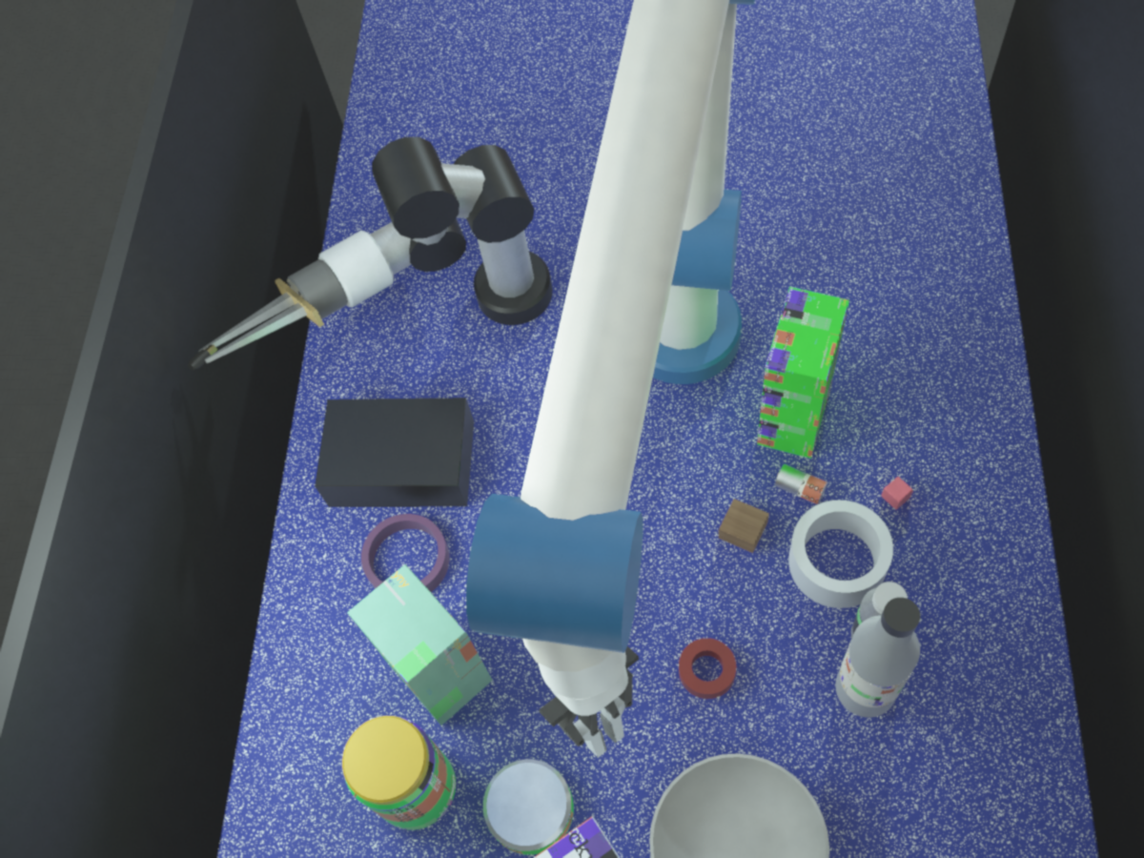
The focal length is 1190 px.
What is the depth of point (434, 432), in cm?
130.9
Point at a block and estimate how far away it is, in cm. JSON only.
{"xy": [897, 493], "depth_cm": 126.7}
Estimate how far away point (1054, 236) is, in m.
1.485
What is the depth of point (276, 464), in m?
1.653
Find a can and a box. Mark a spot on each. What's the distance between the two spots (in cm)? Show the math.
Can: pixel (528, 806), depth ≈ 114.1 cm
Box: pixel (801, 371), depth ≈ 116.9 cm
Offset across the image ≈ 49.5 cm
Depth offset = 116.9 - 114.1 = 2.8 cm
Distance = √(offset across the image² + depth offset²) = √(49.5² + 2.8²) = 49.6 cm
